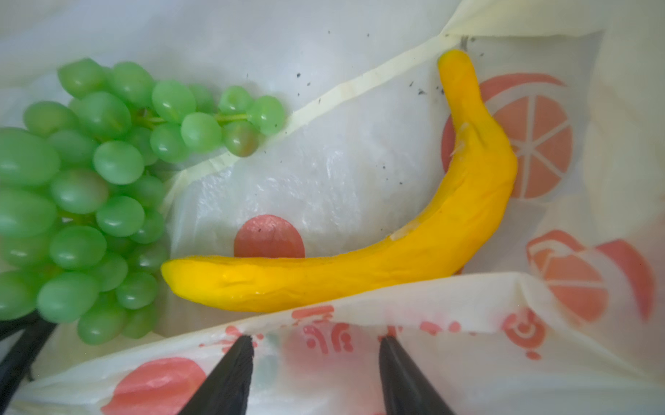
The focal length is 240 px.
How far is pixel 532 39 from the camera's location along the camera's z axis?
12.9 cm

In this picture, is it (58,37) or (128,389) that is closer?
(128,389)

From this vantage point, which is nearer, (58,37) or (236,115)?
(236,115)

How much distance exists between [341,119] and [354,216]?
52 mm

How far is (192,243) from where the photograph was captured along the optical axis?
0.147 metres

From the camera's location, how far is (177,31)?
5.77 inches

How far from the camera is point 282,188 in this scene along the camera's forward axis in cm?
14.3

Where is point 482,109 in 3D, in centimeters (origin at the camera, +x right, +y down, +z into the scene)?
(7.1, -4.3, 12.0)

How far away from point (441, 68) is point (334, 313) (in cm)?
12.3

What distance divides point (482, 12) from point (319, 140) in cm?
10.4

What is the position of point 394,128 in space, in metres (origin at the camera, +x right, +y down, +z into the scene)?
(0.034, -0.041, 0.137)

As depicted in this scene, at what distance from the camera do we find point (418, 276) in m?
0.111

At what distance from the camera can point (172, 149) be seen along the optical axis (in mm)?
116

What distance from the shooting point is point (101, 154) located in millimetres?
104

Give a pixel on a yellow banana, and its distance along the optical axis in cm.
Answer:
(382, 265), 11.3 cm

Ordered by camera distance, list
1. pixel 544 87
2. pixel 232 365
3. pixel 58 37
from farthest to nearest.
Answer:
pixel 58 37 > pixel 544 87 > pixel 232 365

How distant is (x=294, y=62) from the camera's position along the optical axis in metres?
0.141

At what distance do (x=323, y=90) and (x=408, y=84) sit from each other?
4.7 centimetres
